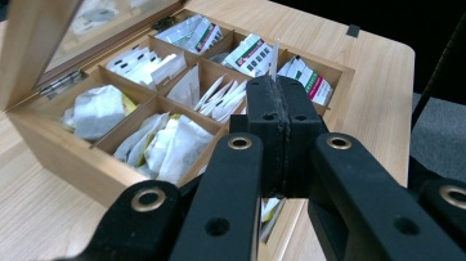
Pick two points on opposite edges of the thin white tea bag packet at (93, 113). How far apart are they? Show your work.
True size ≈ 4.0 cm
Edge pixels: (74, 113), (124, 113)
Size in pixels = 124 − 74 = 50 px
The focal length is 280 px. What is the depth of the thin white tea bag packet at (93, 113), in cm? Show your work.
Distance from the camera = focal length × true size ÷ size in pixels = 280 × 4.0 ÷ 50 = 22.4 cm
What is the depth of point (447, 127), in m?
1.439
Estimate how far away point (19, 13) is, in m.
0.141
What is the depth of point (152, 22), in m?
0.313
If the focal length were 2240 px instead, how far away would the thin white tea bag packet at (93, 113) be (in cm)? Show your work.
Distance from the camera = focal length × true size ÷ size in pixels = 2240 × 4.0 ÷ 50 = 179.2 cm
